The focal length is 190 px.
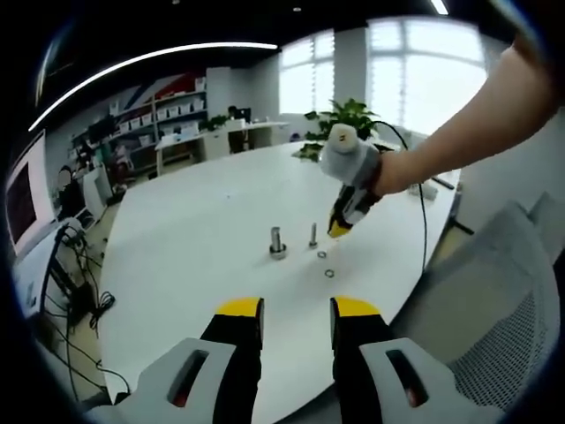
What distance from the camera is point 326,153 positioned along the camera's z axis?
23.4cm

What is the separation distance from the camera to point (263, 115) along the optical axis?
4641 millimetres

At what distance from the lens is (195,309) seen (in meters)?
0.264

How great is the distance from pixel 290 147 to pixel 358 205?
113.5 cm

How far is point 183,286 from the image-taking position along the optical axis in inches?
11.95

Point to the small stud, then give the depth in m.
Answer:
(312, 235), 0.393 m

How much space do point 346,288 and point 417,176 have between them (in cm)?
22.2

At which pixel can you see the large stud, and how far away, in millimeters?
(277, 242), 362 millimeters

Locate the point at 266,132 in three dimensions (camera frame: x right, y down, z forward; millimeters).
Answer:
(-516, -1548, 3227)

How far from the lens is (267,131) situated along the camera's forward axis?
3.165m

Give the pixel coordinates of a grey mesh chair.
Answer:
(508, 291)

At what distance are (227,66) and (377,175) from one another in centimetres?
607.6

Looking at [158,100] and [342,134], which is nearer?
[342,134]

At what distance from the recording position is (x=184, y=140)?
7.949ft

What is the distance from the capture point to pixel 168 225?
1.559ft

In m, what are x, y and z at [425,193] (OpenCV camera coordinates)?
(0.535, -0.094, 0.624)

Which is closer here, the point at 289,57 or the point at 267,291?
the point at 267,291

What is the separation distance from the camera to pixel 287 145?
135.3cm

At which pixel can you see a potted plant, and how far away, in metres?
(348, 120), 0.902 metres

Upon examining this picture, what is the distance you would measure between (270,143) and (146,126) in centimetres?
373.6

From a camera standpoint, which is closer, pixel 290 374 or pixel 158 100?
pixel 290 374
